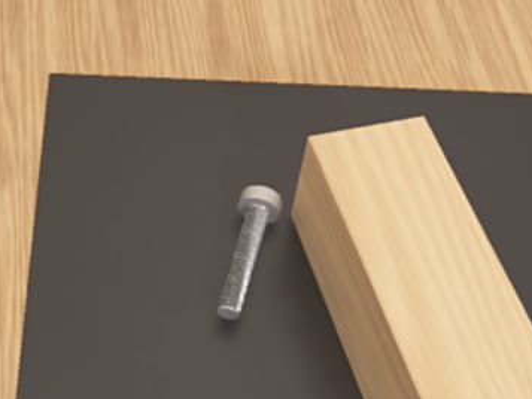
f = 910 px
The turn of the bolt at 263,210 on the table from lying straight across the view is 77°.
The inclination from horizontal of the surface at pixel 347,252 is 90°.
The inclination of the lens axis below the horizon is 54°.
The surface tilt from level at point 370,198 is 0°.
